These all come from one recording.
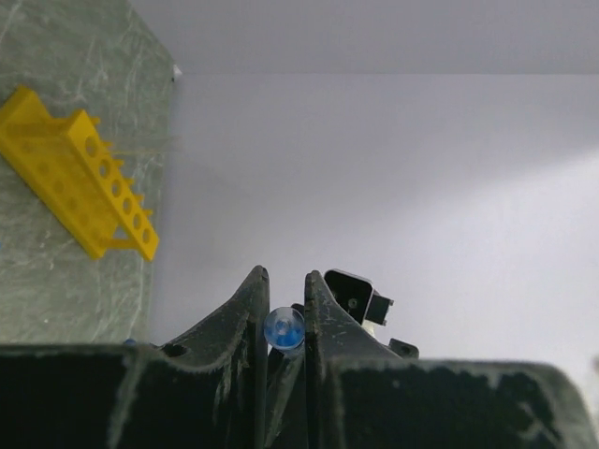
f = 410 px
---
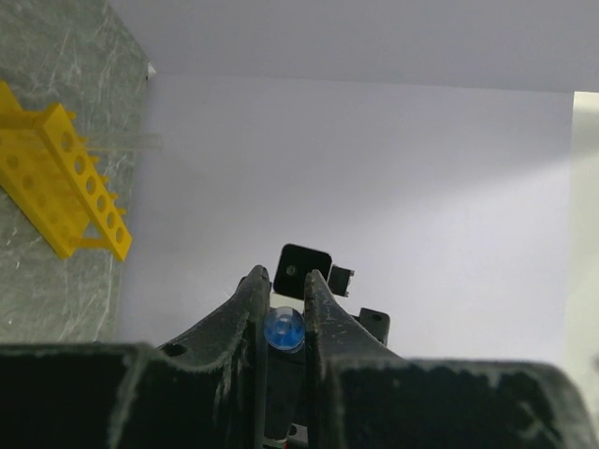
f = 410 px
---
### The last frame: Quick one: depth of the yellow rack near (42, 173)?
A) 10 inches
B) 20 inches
B

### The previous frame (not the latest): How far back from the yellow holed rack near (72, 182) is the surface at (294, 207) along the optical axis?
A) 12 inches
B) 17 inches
A

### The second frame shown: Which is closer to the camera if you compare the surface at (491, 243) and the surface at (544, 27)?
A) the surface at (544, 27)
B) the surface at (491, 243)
A

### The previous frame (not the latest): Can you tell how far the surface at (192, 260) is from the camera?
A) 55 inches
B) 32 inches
B

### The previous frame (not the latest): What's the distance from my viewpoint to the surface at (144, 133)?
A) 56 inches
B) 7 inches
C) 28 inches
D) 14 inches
C

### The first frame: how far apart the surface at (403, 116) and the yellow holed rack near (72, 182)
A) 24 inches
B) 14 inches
A

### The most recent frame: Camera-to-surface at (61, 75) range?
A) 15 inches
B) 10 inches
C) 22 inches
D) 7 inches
C

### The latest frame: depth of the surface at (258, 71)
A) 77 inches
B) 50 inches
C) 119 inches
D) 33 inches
D

